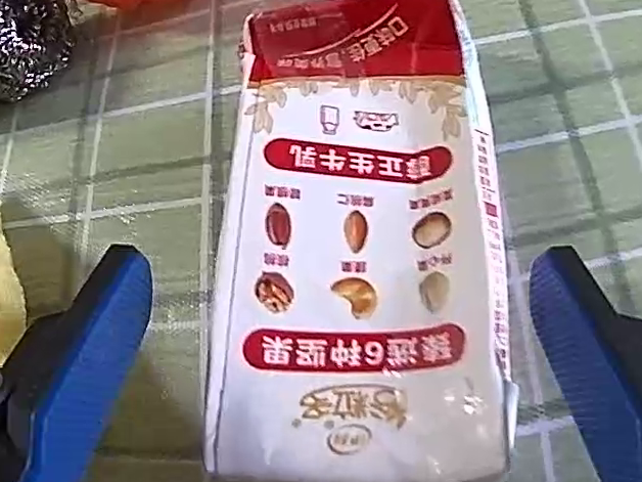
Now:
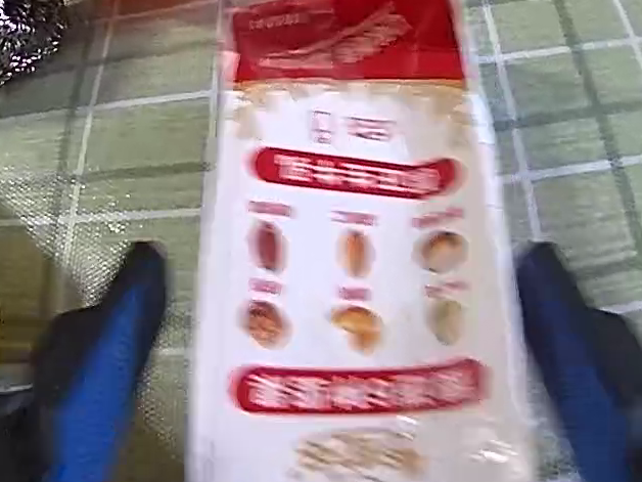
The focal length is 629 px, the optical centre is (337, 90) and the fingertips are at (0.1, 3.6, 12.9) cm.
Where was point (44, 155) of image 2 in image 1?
[60, 160]
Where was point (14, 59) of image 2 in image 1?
[29, 76]
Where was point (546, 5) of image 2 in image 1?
out of view
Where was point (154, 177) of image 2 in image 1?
[158, 173]
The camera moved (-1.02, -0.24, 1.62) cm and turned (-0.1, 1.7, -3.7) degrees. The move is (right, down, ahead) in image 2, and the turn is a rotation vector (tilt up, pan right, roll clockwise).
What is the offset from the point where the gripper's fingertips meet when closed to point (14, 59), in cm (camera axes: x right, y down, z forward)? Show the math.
Match in image 1: (29, 76)
Lens distortion: too large to triangulate
Depth ≈ 15.6 cm
Right of the camera ≈ -8.9 cm
Down from the camera ≈ -0.8 cm
From the fingertips = (right, down, depth) - fingertips = (-8.9, -0.8, 15.6) - (0.1, 3.6, 12.9) = (-9.0, -4.4, 2.7) cm
Between the fingers? no
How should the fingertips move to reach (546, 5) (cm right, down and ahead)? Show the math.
Match in image 1: out of view, so can't triangulate
Depth ≈ 15.9 cm
Right of the camera ≈ 5.5 cm
Down from the camera ≈ -2.3 cm
From the fingertips = (right, down, depth) - fingertips = (5.5, -2.3, 15.9) - (0.1, 3.6, 12.9) = (5.4, -5.9, 3.0) cm
Between the fingers? no
